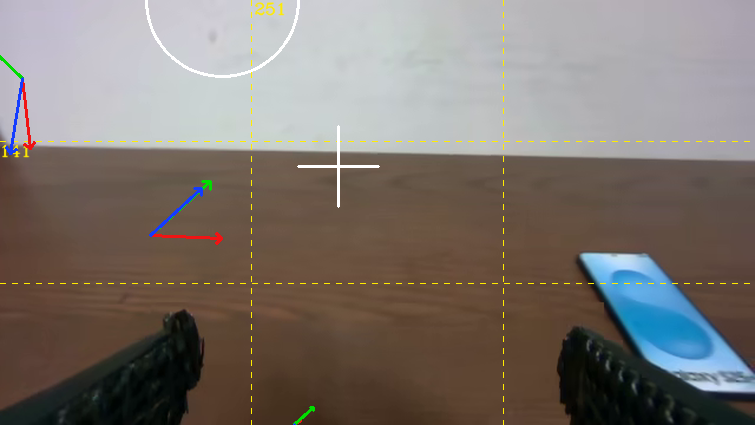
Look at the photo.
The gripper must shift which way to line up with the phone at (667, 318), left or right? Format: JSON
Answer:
{"answer": "right"}
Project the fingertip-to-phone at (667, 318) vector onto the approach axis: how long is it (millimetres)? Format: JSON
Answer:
{"answer_mm": 175}
